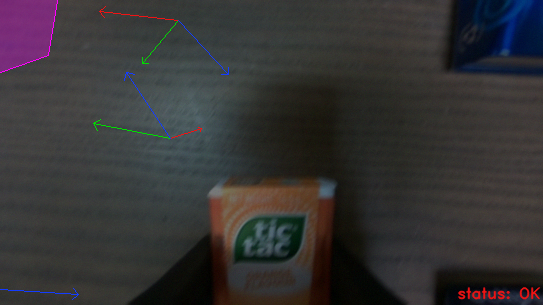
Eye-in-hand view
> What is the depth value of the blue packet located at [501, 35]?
7.5 cm
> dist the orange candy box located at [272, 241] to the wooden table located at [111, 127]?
6.6 cm
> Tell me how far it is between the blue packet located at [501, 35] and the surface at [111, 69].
11.8 cm
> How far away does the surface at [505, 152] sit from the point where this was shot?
9.6 cm
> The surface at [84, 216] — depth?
9.5 cm
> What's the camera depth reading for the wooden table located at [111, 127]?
9.3 cm
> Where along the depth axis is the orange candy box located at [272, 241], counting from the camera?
7.7 cm
